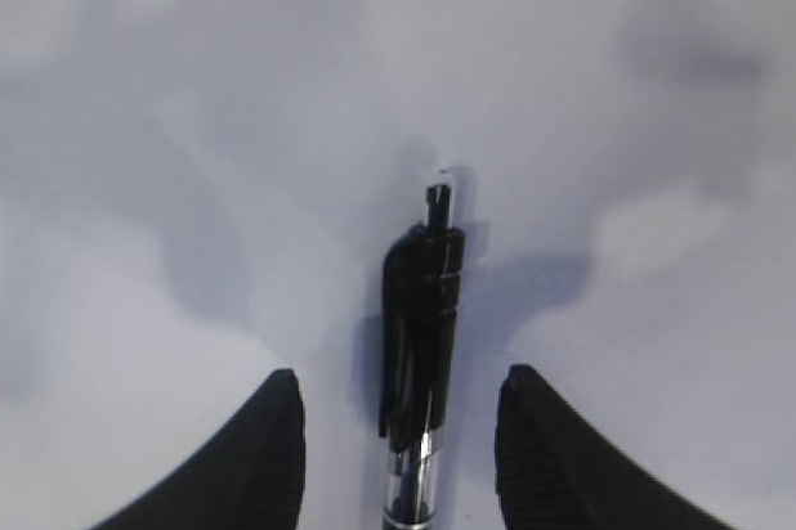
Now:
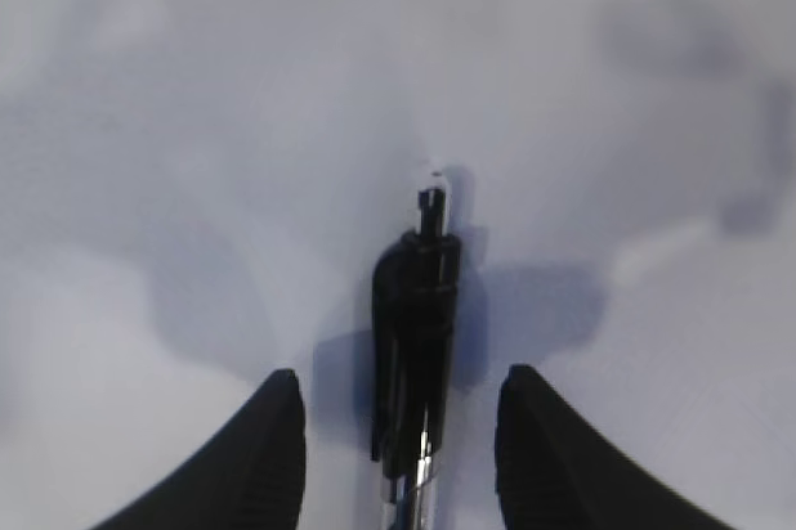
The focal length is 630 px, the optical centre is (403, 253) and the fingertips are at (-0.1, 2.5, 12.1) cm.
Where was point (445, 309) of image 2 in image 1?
[449, 295]
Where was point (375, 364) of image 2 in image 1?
[384, 346]
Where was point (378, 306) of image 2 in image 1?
[387, 294]
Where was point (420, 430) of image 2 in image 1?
[424, 410]
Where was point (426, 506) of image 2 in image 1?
[429, 478]
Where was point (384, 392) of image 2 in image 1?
[392, 374]
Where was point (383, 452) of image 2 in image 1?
[390, 429]
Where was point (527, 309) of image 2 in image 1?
[524, 296]
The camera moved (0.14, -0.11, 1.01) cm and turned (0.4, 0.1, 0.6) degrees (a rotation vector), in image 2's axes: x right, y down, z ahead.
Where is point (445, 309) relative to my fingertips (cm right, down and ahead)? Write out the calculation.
Same point in image 1: (449, 295)
Lens distortion: small
Without the rotation = (449, 295) rotated by (-0.4, -0.1, -0.6) degrees = (448, 299)
Shift in y = 299 - 309 = -10 px
Pixels from centre = 299 - 253 = 46 px
Depth = (focal length × move down - pixels from centre × move ahead) / shift = (630 × (-0.11) - 46 × 1.01) / (-10) = (-69.3 - 46.46) / (-10) = -115.76 / (-10) = 11.6 cm
Right of the camera = (x - centre x) × depth / focal length = (445 - 403) × 11.6 / 630 = 0.8 cm
Down from the camera = (y - centre y) × depth / focal length = (309 - 253) × 11.6 / 630 = 1.0 cm
From the fingertips = (right, down, depth) - fingertips = (0.8, 1.0, 11.6) - (-0.1, 2.5, 12.1) = (0.9, -1.5, -0.5) cm
Between the fingers? maybe
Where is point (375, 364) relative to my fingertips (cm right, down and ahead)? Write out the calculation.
Same point in image 1: (384, 346)
Lens distortion: small
Without the rotation = (384, 346) rotated by (-0.4, -0.1, -0.6) degrees = (384, 351)
Shift in y = 351 - 364 = -13 px
Pixels from centre = 351 - 253 = 98 px
Depth = (focal length × move down - pixels from centre × move ahead) / shift = (630 × (-0.11) - 98 × 1.01) / (-13) = (-69.3 - 98.98) / (-13) = -168.28 / (-13) = 12.9 cm
Right of the camera = (x - centre x) × depth / focal length = (375 - 403) × 12.9 / 630 = -0.6 cm
Down from the camera = (y - centre y) × depth / focal length = (364 - 253) × 12.9 / 630 = 2.3 cm
From the fingertips = (right, down, depth) - fingertips = (-0.6, 2.3, 12.9) - (-0.1, 2.5, 12.1) = (-0.5, -0.2, 0.8) cm
Between the fingers? maybe
